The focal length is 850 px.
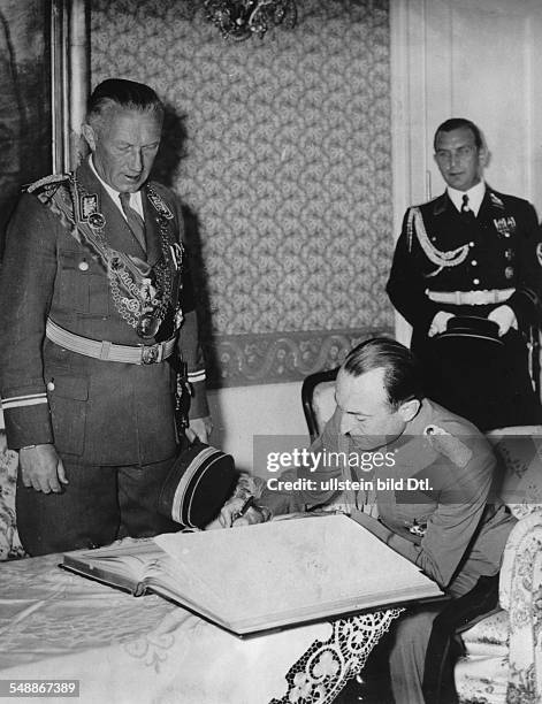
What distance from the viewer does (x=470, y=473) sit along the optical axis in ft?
4.72

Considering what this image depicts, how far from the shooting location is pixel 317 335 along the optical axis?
2.77 m

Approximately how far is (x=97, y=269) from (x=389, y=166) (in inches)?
57.8

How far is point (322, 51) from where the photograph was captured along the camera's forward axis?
266cm

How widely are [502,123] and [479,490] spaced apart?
1.66m

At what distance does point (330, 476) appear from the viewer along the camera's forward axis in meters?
1.59

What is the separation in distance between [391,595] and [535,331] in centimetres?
176

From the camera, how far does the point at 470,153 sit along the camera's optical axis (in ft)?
8.71

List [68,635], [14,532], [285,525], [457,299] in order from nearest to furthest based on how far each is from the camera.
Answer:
[68,635]
[285,525]
[14,532]
[457,299]

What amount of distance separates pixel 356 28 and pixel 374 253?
72cm

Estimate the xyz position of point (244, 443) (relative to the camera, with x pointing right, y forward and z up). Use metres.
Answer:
(-0.08, 2.58, -0.28)

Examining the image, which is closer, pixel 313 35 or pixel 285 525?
pixel 285 525

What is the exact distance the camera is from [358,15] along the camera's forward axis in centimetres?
272

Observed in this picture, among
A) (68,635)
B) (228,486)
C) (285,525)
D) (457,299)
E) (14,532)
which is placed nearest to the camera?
(68,635)

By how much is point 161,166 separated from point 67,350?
3.15ft

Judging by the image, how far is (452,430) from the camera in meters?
1.53

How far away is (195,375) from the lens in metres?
1.83

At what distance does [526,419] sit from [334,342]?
0.66m

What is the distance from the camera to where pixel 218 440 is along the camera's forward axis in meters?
2.54

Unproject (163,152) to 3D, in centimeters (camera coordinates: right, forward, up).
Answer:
(-30, 241, 57)

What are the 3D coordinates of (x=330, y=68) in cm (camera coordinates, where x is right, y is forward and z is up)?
(19, 267, 89)

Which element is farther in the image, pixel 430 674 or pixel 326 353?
pixel 326 353

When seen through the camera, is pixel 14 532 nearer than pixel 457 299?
Yes
